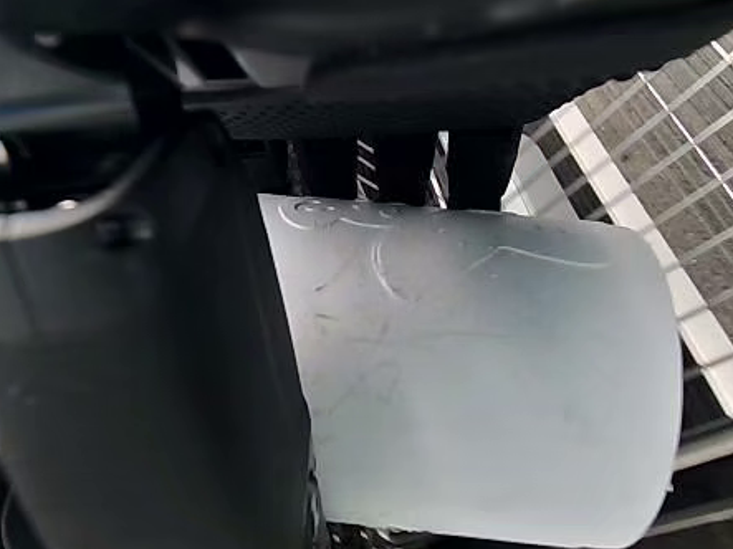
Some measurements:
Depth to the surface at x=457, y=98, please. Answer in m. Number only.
0.076
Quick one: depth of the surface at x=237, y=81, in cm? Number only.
6.1
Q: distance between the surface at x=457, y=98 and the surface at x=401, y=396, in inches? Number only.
2.0
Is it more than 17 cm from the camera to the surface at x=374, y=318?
no
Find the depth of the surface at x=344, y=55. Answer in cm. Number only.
5.2
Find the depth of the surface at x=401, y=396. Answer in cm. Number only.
8.7
